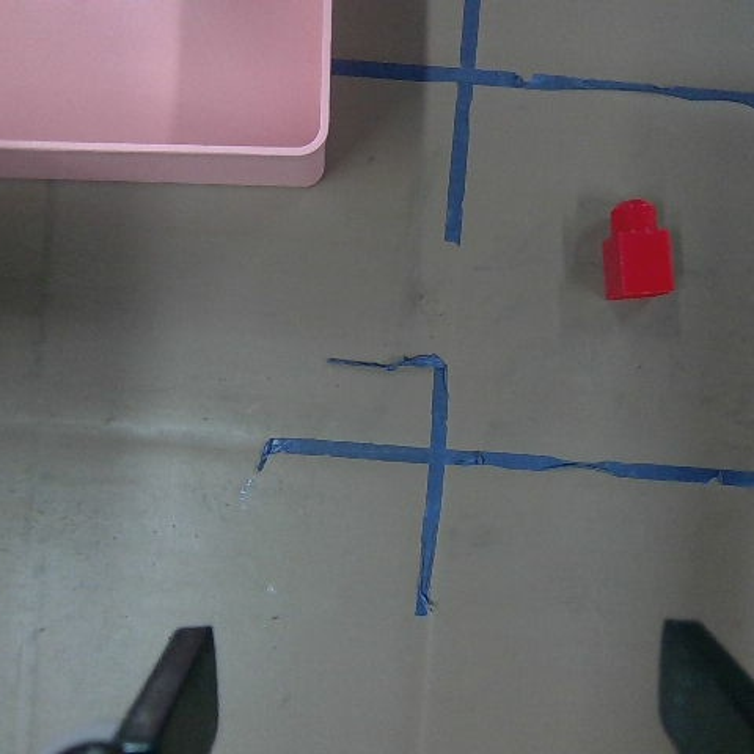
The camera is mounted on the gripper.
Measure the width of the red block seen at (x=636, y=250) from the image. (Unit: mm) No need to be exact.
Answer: Roughly 38 millimetres.
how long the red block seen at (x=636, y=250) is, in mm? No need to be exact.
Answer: Roughly 59 millimetres.
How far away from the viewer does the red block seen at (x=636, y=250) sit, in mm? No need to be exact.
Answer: Roughly 429 millimetres.
